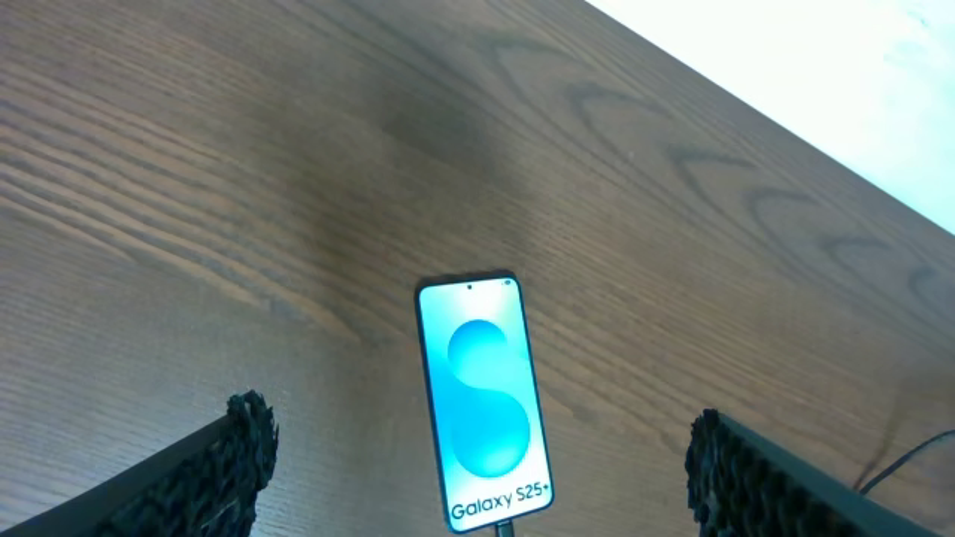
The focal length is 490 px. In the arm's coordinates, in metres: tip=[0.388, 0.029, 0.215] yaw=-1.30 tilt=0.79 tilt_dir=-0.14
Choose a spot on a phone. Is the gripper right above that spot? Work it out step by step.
Phone: pixel (496, 478)
Going straight down, the gripper lands at: (342, 406)
Error right in the picture ≈ 0.098 m
Error up in the picture ≈ -0.045 m
Picture right, in the arm's axes = (cos(yaw), sin(yaw)) = (cos(-1.30), sin(-1.30)) = (0.267, -0.964)
Picture up, in the arm's axes = (-sin(yaw), cos(yaw)) = (0.964, 0.267)
Move = error right * picture right + error up * picture up = 0.098 * (0.267, -0.964) + (-0.045) * (0.964, 0.267) = (-0.017, -0.106) m
Target = tip + move = (0.388, 0.029) + (-0.017, -0.106) = (0.371, -0.077) m
Length of the move = sqrt((-0.017)^2 + (-0.106)^2) = 0.107 m
Lined up (within 0.02 m)? 0.107 >= 0.02, so no
